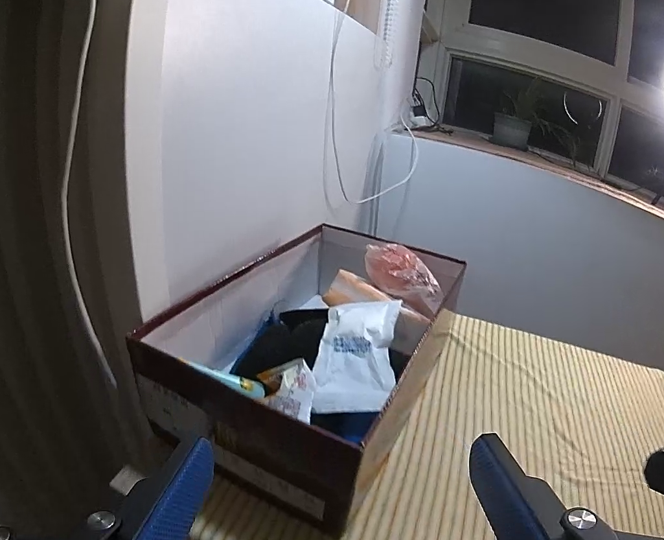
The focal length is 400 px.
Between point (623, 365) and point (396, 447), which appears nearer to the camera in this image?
point (396, 447)

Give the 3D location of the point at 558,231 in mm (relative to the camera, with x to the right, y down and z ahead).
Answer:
(472, -97, 741)

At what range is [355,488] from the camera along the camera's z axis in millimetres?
201

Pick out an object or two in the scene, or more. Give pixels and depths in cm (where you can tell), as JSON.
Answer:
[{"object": "striped yellow tablecloth", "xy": [544, 420], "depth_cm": 34.6}, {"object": "teal tube", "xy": [227, 381]}, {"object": "hanging cable", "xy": [332, 95]}, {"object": "dark red cardboard box", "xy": [285, 472], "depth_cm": 22.0}, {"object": "small snack packet", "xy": [295, 394], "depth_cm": 28.4}, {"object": "clear bag", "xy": [401, 271]}]

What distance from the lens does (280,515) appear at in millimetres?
240

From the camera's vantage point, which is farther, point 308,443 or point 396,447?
point 396,447

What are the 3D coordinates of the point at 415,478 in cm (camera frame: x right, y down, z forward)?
(6.7, 16.4, 28.1)

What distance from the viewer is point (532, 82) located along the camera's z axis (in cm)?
124.7

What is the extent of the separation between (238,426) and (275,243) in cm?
29.9

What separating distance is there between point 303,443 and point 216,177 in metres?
0.242

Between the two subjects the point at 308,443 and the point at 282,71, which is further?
the point at 282,71

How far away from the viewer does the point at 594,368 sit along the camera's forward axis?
0.433 meters

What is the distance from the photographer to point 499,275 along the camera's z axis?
822mm

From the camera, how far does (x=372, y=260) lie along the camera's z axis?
1.363 ft

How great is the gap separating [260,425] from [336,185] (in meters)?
0.491

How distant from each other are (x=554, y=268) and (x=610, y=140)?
0.883m

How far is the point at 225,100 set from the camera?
319 millimetres

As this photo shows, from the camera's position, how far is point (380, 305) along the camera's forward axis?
36.4 cm
